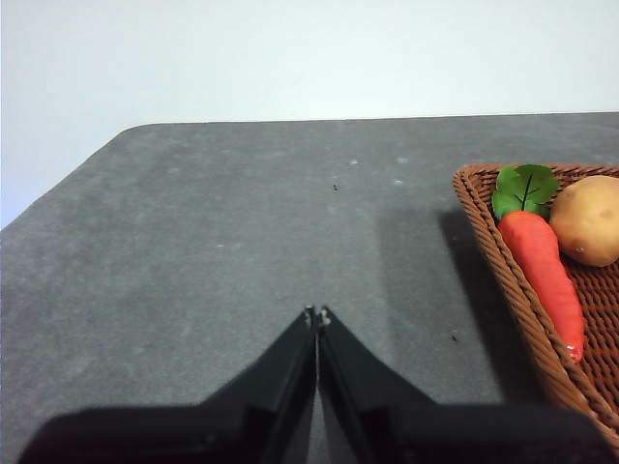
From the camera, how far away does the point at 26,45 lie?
0.685m

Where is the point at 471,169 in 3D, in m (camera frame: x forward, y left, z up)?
(0.385, -0.135, 0.055)

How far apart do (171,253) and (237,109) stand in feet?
1.323

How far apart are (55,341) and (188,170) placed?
0.304 metres

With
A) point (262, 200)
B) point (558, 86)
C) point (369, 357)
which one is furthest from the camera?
point (558, 86)

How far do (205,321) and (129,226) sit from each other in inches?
6.89

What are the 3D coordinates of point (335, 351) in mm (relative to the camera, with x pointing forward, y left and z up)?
(100, -4, -27)

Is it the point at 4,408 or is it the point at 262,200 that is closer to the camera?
the point at 4,408

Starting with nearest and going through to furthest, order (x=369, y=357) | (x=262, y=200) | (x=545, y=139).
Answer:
(x=369, y=357) < (x=262, y=200) < (x=545, y=139)

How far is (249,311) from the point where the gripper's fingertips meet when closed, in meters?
0.197

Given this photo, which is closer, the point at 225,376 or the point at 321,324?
the point at 321,324

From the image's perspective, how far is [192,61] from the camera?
2.276 ft

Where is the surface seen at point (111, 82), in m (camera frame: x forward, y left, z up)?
(0.711, 0.330, 0.242)

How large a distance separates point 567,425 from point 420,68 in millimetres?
715

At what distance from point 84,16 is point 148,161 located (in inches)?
10.75

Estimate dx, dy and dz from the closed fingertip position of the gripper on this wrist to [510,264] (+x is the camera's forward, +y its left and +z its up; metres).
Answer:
(0.124, -0.113, 0.008)

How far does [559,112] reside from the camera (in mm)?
740

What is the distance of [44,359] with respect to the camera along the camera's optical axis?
284 mm

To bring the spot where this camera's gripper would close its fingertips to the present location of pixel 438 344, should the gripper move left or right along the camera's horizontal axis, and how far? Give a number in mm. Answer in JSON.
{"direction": "right", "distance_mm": 80}

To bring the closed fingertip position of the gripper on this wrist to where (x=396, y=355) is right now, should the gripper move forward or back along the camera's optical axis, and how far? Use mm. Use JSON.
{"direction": "forward", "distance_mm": 148}

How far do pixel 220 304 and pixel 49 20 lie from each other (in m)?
0.609

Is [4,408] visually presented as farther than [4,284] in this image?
No

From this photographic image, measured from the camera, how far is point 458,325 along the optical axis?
0.304 metres

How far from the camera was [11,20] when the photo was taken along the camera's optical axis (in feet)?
2.184

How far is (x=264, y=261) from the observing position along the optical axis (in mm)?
377

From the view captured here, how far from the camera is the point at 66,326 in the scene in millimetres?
311

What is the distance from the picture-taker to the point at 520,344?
286 millimetres
